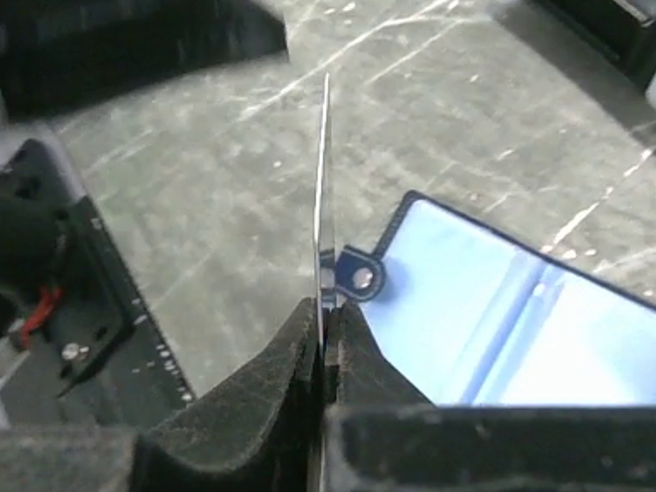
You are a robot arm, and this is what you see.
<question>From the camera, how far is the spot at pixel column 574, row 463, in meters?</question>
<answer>0.032 m.</answer>
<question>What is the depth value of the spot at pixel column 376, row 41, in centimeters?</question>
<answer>37.4 cm.</answer>
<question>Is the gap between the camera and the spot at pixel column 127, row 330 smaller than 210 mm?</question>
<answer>No.</answer>
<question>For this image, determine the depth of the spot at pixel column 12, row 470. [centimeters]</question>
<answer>3.3 cm.</answer>
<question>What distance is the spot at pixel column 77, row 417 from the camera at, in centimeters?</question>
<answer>40.8 cm.</answer>
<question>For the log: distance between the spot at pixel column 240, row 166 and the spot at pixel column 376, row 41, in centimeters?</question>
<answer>10.8 cm.</answer>
